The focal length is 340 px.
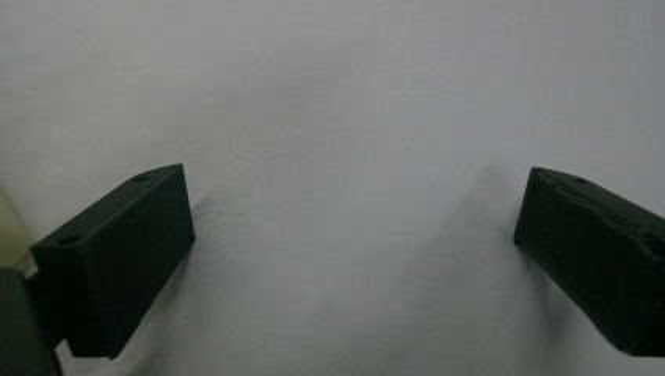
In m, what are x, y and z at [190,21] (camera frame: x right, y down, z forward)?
(-0.055, -0.065, 0.131)

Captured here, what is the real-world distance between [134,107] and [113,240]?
7.1cm

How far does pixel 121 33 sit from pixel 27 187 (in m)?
0.065

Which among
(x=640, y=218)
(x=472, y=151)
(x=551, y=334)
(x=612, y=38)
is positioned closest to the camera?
(x=640, y=218)

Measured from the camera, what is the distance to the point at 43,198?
0.101 metres

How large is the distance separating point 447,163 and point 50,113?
132mm

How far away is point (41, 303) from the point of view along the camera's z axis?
0.176ft

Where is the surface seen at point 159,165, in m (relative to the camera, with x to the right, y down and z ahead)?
(-0.054, -0.007, 0.106)

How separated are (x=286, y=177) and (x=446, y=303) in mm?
58

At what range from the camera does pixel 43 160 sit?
0.106 metres

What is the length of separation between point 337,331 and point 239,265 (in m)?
0.032

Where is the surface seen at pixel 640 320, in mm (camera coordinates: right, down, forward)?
(51, 22, 56)

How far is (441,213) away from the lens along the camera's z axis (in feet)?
0.333

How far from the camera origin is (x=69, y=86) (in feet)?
0.385

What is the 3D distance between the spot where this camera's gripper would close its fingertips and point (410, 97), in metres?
0.038

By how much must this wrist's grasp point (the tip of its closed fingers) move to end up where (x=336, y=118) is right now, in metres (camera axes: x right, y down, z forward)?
(-0.009, -0.025, 0.003)

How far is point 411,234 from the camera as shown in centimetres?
9.9

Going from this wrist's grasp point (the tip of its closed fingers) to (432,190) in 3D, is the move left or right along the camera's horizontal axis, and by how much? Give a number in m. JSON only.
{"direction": "right", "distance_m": 0.021}

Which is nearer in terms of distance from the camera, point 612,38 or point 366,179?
point 366,179

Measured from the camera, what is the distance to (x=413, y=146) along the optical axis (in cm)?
11.1

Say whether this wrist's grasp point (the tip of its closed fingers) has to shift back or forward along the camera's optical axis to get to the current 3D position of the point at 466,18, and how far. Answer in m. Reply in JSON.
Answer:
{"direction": "forward", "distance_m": 0.025}

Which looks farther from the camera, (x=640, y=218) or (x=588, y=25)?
(x=588, y=25)

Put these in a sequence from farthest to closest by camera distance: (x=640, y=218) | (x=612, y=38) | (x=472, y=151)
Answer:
(x=612, y=38), (x=472, y=151), (x=640, y=218)

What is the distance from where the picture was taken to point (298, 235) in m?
0.098

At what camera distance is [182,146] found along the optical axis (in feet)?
0.358

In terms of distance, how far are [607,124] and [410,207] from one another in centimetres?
7.9
